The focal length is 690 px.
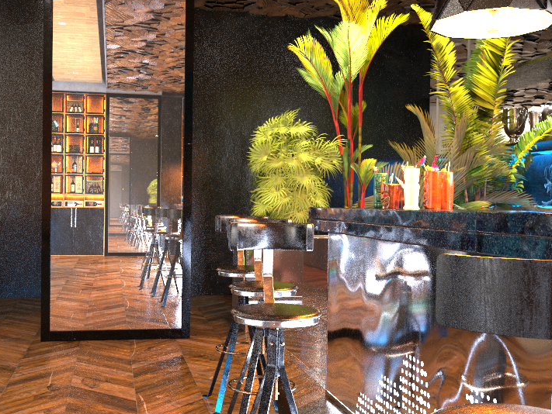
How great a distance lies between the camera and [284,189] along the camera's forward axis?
20.2 feet

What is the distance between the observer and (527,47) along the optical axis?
10.7 metres

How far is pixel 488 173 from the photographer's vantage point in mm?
6864

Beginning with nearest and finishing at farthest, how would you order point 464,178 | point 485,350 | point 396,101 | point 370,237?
point 485,350, point 370,237, point 464,178, point 396,101

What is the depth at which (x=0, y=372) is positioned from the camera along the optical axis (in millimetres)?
4611

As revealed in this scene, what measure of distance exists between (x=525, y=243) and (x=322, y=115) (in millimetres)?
7159

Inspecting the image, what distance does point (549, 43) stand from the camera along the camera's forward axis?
10.4 meters

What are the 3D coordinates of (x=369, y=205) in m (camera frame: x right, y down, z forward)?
(0.99, -0.01, 7.34)

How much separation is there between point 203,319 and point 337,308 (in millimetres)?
3137

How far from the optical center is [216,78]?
8.77 m

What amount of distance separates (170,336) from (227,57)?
4.21 metres

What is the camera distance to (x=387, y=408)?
131 inches

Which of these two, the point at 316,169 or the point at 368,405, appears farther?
the point at 316,169

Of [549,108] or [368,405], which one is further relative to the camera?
[549,108]

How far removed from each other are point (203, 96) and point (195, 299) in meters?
2.57

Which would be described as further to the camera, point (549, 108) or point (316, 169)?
point (549, 108)

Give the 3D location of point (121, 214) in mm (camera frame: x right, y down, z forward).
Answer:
(-1321, 63, 5829)

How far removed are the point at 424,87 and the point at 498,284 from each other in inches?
347

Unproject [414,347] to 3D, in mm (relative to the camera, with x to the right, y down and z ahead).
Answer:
(609, 622, 3061)

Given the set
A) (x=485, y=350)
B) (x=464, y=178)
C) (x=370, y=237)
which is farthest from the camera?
(x=464, y=178)

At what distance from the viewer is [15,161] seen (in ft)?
26.9

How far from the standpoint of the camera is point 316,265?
254 inches

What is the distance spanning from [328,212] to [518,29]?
1.37m
